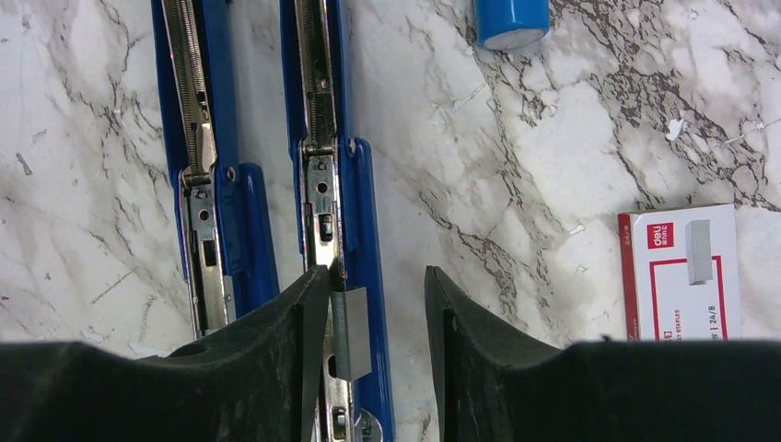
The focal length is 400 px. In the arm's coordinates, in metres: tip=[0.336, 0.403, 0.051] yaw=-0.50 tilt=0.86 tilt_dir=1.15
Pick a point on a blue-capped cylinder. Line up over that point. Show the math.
Blue-capped cylinder: pixel (511, 20)
Going straight down, the gripper lands at: (388, 263)
Offset right in the image ≈ 0.050 m
Offset up in the image ≈ 0.092 m
Image right, in the arm's axes = (cos(yaw), sin(yaw)) = (cos(-0.50), sin(-0.50)) = (0.878, -0.479)
Image up, in the arm's axes = (-sin(yaw), cos(yaw)) = (0.479, 0.878)
Move = offset right · image right + offset up · image up = 0.050 · (0.878, -0.479) + 0.092 · (0.479, 0.878) = (0.088, 0.057) m
New position = tip + move = (0.336, 0.403) + (0.088, 0.057) = (0.424, 0.460) m
Distance to move = √(0.088² + 0.057²) = 0.105 m
Lined up already (within 0.02 m)? 0.105 ≥ 0.02, so no
